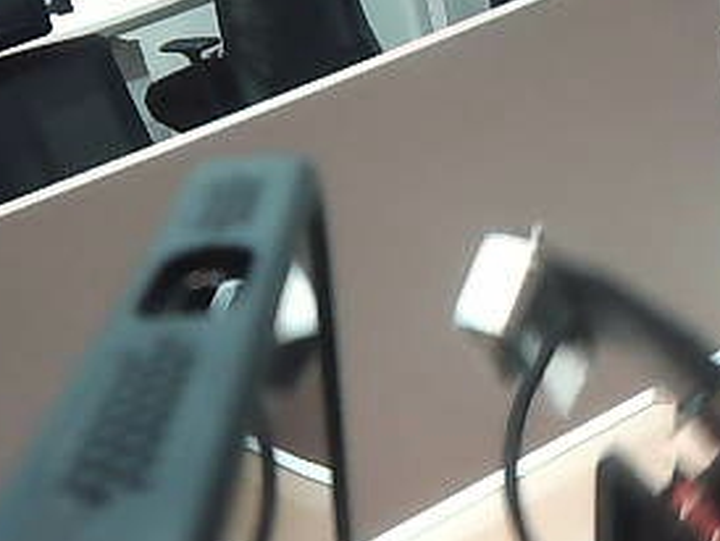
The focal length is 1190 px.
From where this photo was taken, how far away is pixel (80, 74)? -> It's 2178 millimetres away.
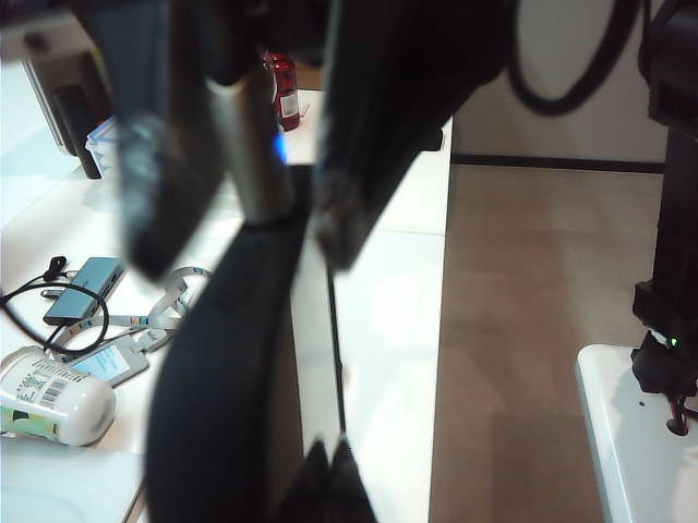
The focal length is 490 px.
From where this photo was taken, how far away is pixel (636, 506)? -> It's 447 millimetres away.
